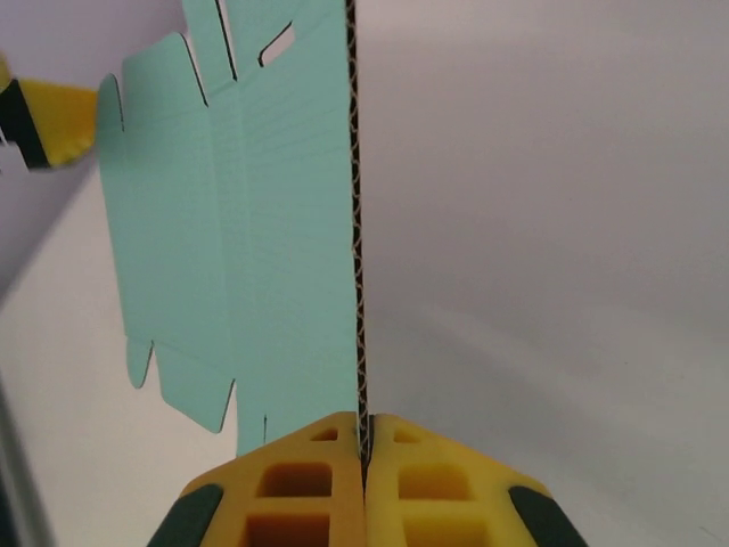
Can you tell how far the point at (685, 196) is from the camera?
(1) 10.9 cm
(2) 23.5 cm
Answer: 2
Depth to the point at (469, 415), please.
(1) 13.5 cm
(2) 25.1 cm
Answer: 2
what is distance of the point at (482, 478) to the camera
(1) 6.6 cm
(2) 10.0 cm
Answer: 1
